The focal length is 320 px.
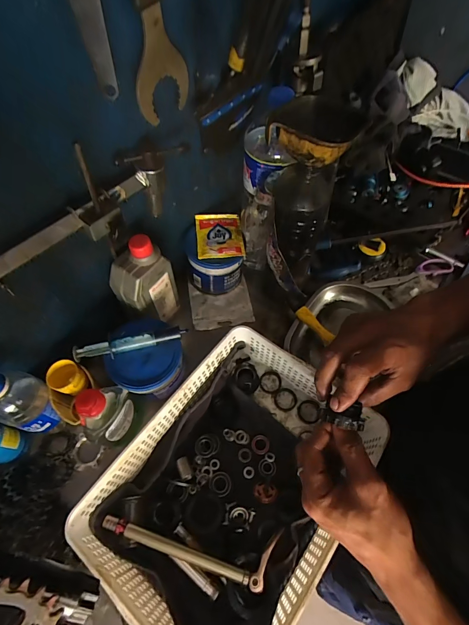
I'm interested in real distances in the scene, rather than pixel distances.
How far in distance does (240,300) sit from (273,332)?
0.301 ft

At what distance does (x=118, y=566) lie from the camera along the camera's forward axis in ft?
1.21

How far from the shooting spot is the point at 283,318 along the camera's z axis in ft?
1.92

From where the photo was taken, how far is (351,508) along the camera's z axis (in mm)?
271

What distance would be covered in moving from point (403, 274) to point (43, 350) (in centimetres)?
62.8

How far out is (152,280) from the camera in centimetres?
45.4

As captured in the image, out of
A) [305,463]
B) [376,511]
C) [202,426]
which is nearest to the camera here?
[376,511]

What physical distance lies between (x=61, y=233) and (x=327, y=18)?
67.1cm

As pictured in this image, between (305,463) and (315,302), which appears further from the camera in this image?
(315,302)

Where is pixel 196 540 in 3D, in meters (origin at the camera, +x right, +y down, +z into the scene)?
(-0.048, 0.286, 0.401)

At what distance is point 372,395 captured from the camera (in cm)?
32.5

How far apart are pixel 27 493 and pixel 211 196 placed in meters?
0.52

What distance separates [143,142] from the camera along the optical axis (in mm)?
380

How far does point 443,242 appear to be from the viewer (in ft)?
2.18

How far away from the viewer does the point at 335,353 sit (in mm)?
301

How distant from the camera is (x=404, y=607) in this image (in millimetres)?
246

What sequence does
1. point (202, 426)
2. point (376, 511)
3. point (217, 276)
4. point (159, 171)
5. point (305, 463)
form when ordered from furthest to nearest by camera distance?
point (217, 276), point (202, 426), point (159, 171), point (305, 463), point (376, 511)

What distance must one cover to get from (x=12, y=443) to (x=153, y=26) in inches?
20.22

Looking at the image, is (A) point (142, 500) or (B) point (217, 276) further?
(B) point (217, 276)

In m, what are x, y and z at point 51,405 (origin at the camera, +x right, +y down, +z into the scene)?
(-0.237, 0.120, 0.413)

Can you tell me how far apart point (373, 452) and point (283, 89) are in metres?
0.46

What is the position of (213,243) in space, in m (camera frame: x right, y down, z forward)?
(-0.035, -0.118, 0.542)
